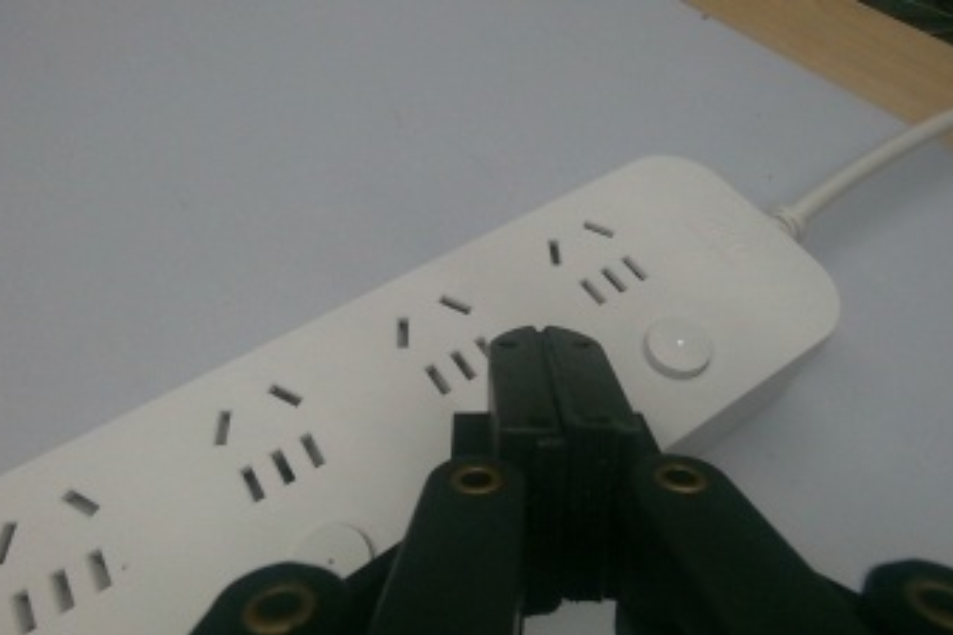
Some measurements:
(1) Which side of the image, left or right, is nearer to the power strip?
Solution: left
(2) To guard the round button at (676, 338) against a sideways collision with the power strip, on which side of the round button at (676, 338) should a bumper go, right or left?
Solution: left
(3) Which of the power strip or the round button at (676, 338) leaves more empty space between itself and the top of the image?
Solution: the power strip
